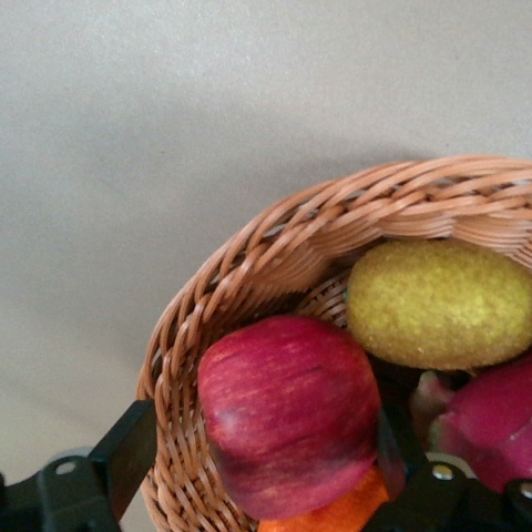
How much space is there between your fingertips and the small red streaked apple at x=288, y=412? 3.4 centimetres
